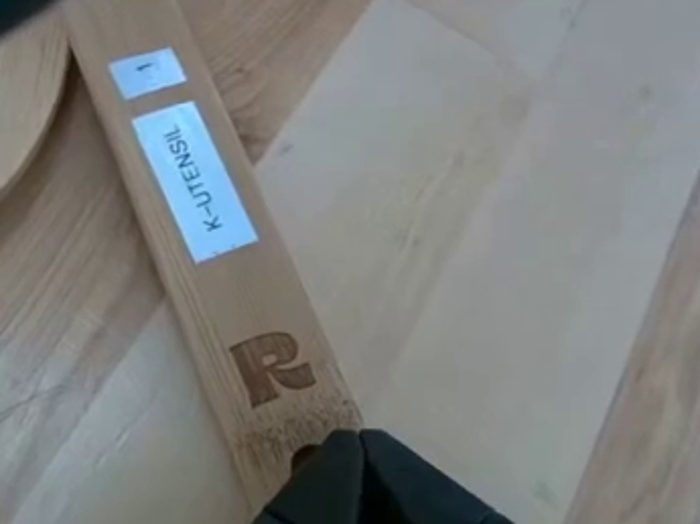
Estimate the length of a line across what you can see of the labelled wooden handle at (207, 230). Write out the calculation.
Actual span ~ 2.3 cm
Endpoints: (152, 253), (267, 206)
Apparent span = sqrt((267 - 152)**2 + (253 - 206)**2) = 124 px
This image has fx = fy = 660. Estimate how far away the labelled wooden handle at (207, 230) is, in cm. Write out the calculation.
Distance = focal length * actual span / apparent span = 660 * 2.3 / 124 = 12.2 cm
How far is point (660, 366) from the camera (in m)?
0.138
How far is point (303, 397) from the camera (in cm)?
11.4
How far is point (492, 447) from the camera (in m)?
0.126
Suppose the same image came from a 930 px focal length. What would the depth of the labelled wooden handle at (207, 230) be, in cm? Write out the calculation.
Distance = focal length * actual span / apparent span = 930 * 2.3 / 124 = 17.2 cm
